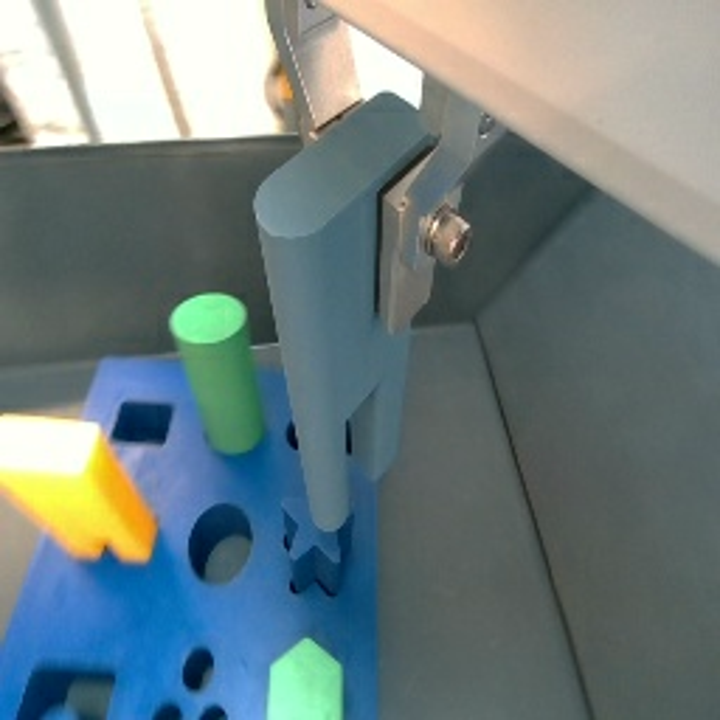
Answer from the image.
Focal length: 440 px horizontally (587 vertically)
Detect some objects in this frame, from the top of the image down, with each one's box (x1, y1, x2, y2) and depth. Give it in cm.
- green cylinder: [169, 292, 264, 456], 25.3 cm
- blue board with holes: [0, 360, 377, 720], 27.3 cm
- yellow block: [0, 416, 158, 562], 21.2 cm
- blue star-shaped block: [281, 498, 352, 596], 26.0 cm
- green hexagonal block: [267, 638, 343, 720], 21.9 cm

